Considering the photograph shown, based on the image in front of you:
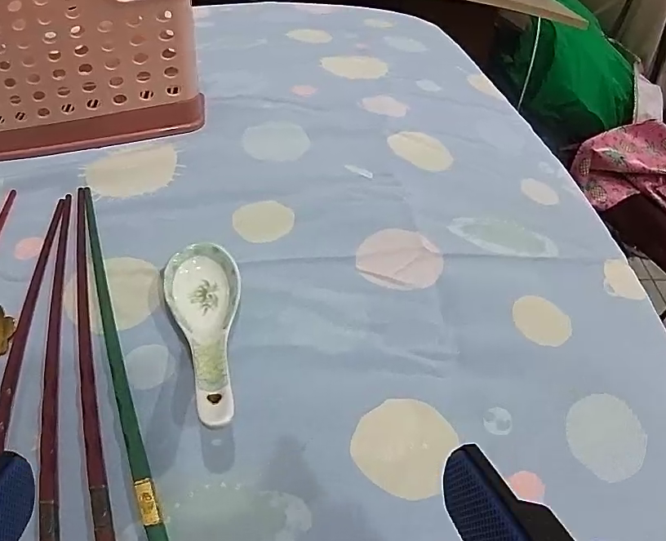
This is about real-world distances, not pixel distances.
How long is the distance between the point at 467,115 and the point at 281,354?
11.17 inches

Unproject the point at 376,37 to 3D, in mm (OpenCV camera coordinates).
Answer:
(57, -259, 522)

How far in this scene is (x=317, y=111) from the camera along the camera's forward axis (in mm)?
377

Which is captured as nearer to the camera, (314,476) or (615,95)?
(314,476)

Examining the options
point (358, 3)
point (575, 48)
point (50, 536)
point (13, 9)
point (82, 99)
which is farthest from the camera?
point (575, 48)

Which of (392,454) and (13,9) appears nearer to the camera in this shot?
(392,454)

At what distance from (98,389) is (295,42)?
409 mm

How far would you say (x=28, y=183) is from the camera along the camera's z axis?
299 mm

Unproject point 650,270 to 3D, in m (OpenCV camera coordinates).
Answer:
(1.070, -0.025, 1.447)

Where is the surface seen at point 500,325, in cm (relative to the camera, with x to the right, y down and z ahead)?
(8.8, 2.7, 25.3)

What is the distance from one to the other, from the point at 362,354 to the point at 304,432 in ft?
0.157

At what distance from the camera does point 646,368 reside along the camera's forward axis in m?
0.245

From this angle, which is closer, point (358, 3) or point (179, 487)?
point (179, 487)

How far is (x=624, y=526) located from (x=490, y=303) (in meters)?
0.135

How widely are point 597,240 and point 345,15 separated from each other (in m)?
0.418

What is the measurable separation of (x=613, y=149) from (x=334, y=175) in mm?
810

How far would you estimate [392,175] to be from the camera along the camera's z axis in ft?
1.077

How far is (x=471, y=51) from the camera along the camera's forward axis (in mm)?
866

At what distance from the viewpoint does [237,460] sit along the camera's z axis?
191 mm

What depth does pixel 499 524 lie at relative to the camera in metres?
0.086

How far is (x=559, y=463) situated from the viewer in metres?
0.203

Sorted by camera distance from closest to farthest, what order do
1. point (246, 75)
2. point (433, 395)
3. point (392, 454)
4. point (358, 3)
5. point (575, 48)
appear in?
point (392, 454) < point (433, 395) < point (246, 75) < point (358, 3) < point (575, 48)

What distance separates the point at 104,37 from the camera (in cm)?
27.9
